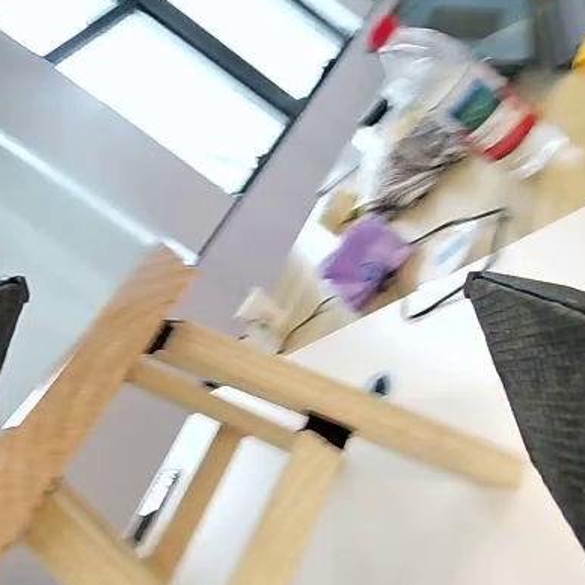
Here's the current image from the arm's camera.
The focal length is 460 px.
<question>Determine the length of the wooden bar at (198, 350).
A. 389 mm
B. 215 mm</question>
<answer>B.</answer>
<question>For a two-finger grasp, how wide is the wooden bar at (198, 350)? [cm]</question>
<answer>2.0 cm</answer>
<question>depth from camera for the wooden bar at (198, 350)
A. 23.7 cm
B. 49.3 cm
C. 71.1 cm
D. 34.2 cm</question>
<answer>A.</answer>
